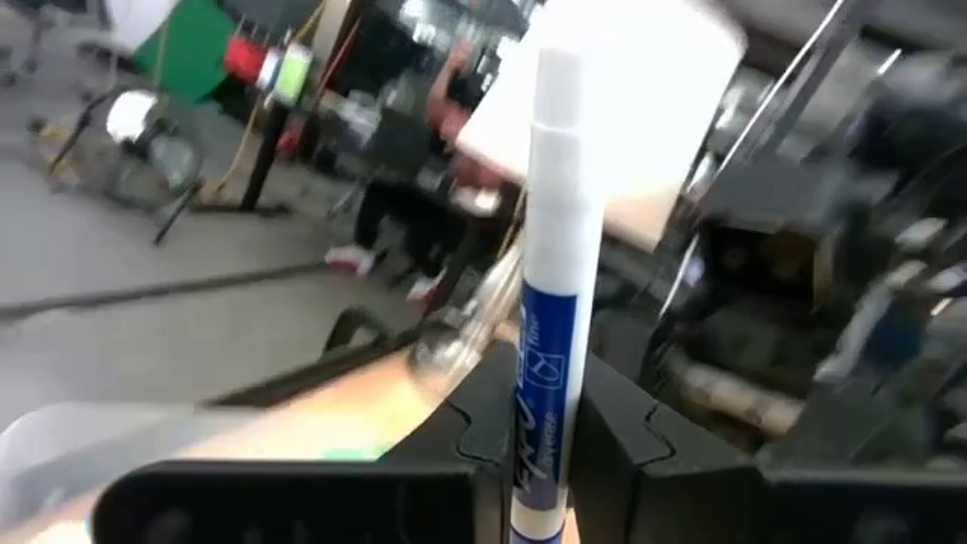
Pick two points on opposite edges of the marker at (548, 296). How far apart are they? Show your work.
Real size ≈ 1.0 cm
Endpoints: (522, 295), (591, 299)
Size in the image = sqrt((591 - 522)^2 + (299 - 295)^2) = 69 px
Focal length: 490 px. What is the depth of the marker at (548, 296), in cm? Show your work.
Depth = focal length * real size / size in the image = 490 * 1.0 / 69 = 7.1 cm
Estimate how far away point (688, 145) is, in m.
0.50
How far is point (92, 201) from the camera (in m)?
2.38
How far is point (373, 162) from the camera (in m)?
2.45
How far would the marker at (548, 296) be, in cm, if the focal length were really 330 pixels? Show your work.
Depth = focal length * real size / size in the image = 330 * 1.0 / 69 = 4.8 cm
